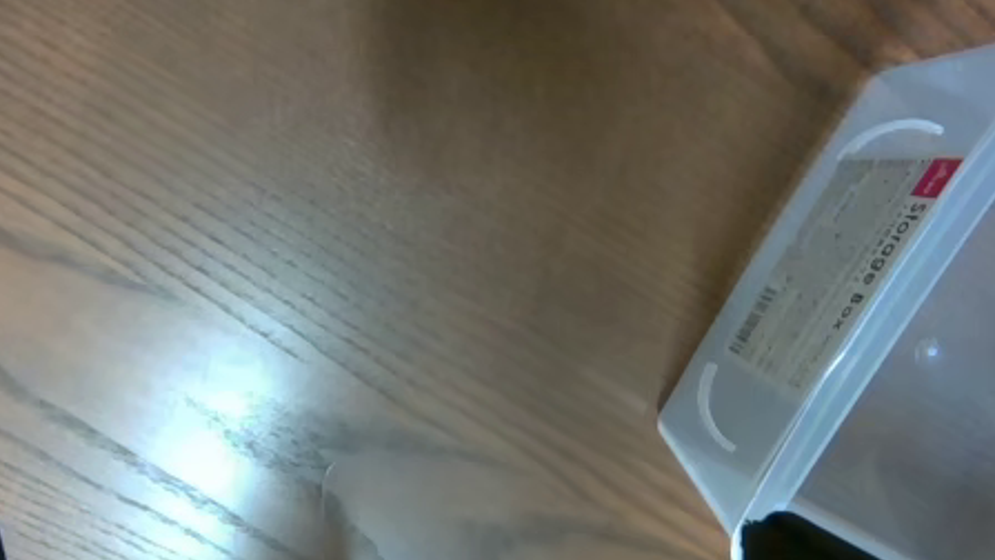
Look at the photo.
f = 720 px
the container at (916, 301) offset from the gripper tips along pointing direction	9.5 cm
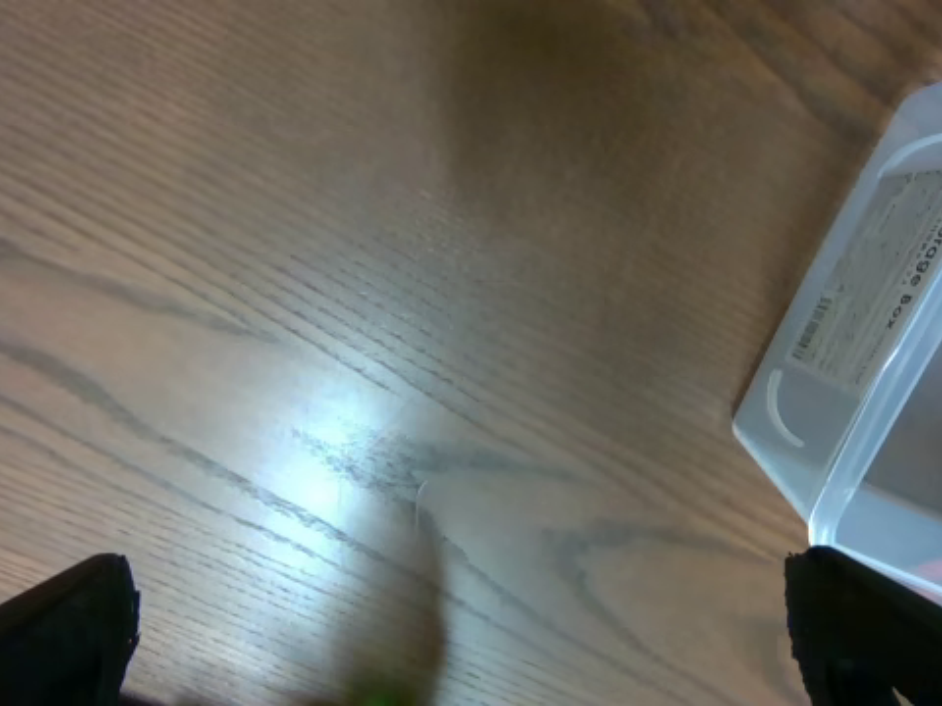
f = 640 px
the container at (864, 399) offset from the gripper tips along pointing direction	9.4 cm
